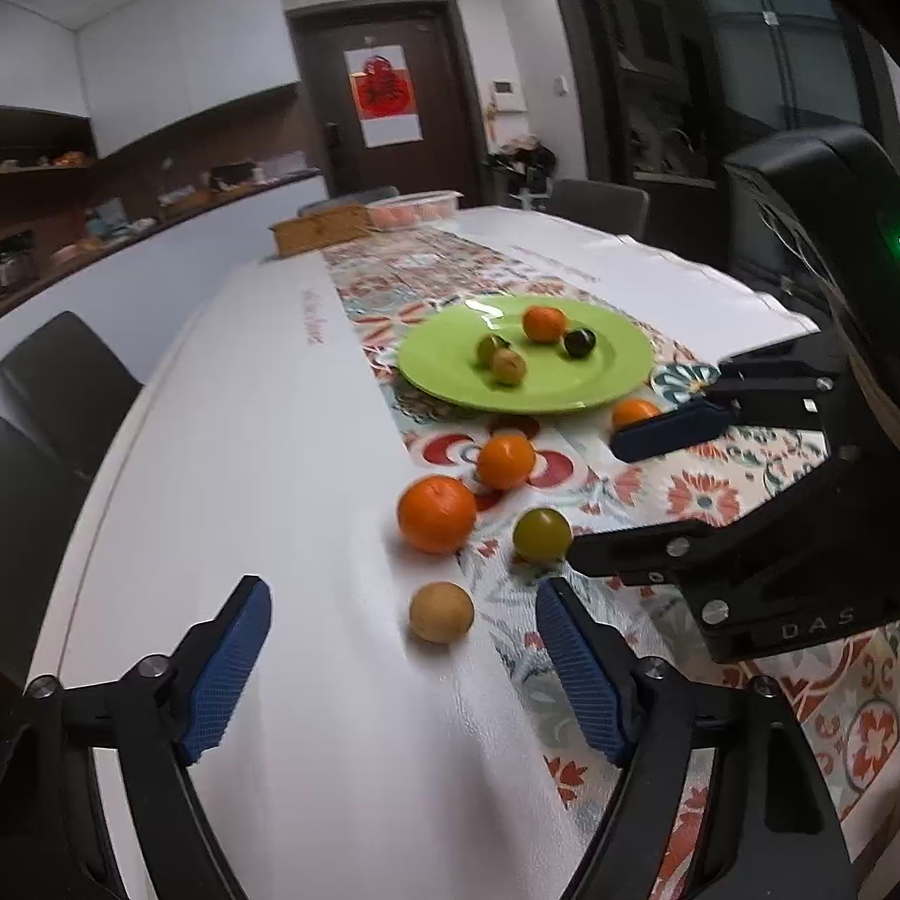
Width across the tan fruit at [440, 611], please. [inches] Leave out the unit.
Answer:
1.1
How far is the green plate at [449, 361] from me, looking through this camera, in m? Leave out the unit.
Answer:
0.356
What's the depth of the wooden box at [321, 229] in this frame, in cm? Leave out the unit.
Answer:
97.1
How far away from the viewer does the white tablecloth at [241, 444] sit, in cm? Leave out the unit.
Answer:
33.6
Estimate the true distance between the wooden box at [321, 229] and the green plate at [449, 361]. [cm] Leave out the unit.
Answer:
85.3
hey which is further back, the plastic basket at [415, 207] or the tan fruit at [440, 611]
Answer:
plastic basket
